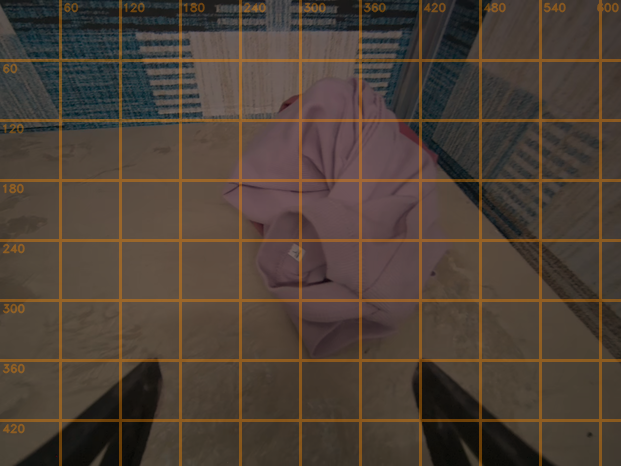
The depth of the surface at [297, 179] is 8 in.
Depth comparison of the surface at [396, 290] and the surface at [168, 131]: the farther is the surface at [168, 131].
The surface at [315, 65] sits 17 in from the camera.
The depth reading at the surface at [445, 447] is 3 in.
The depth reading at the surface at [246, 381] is 7 in.
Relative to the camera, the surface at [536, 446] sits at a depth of 7 in.
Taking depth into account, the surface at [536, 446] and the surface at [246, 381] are 7 in apart.
